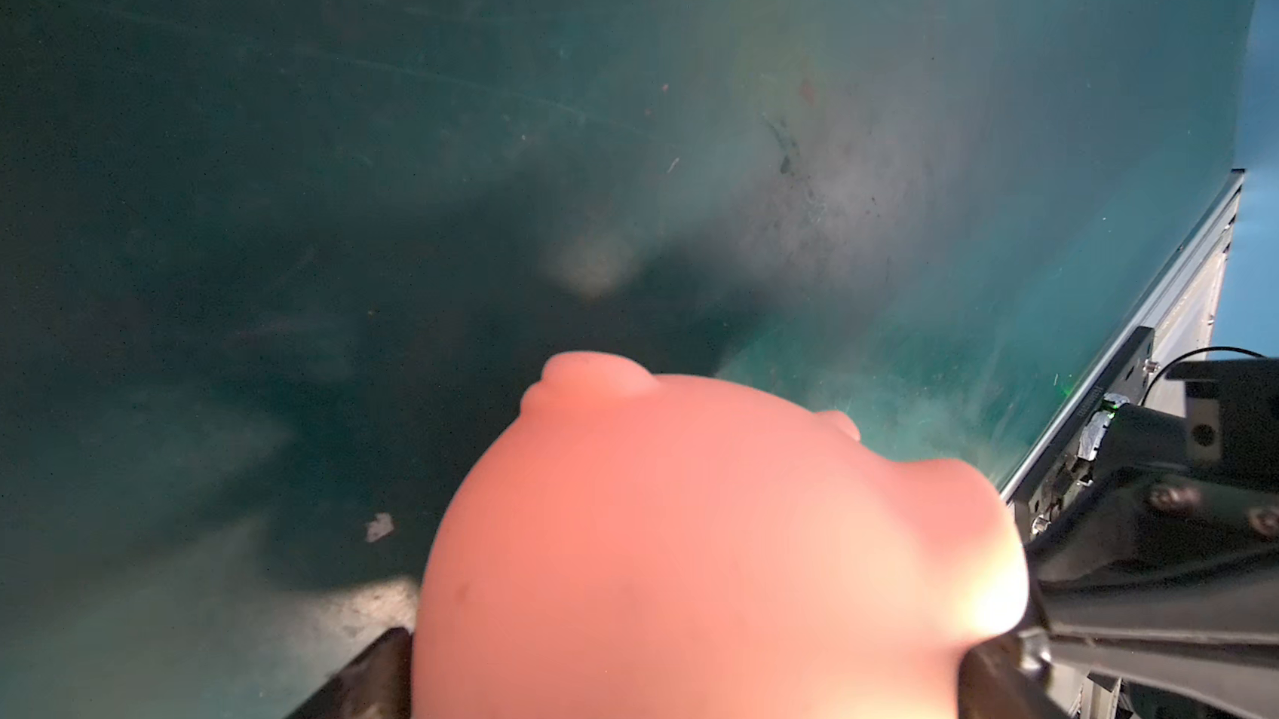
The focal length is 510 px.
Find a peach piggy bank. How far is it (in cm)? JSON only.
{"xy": [703, 584], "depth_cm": 7.4}
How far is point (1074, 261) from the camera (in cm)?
30.3
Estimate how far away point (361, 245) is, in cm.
10.3
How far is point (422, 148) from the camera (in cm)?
10.5
